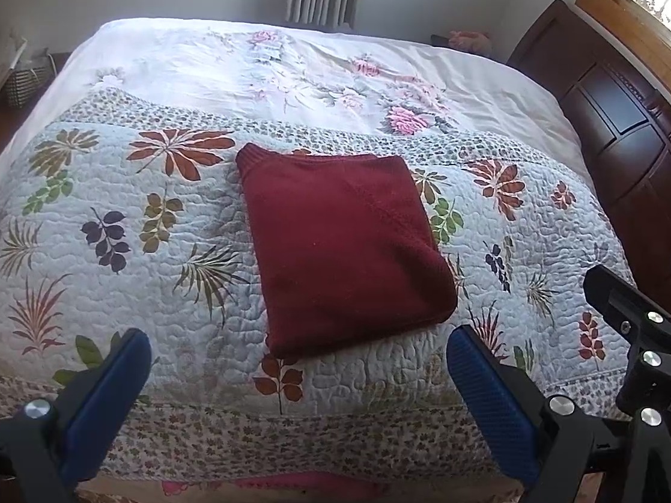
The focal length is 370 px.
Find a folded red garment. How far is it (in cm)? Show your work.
Pixel: (340, 247)
Edge pixels: (255, 255), (430, 226)
Size in pixels = sqrt((430 - 255)^2 + (255 - 226)^2) = 177 px
Real size ≈ 22.6 cm
Depth = focal length * real size / size in pixels = 370 * 22.6 / 177 = 47.2 cm
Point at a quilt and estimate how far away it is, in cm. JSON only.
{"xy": [106, 295], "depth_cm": 41.9}
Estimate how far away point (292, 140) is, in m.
0.694
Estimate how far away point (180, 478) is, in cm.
39.5
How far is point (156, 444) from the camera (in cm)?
38.8
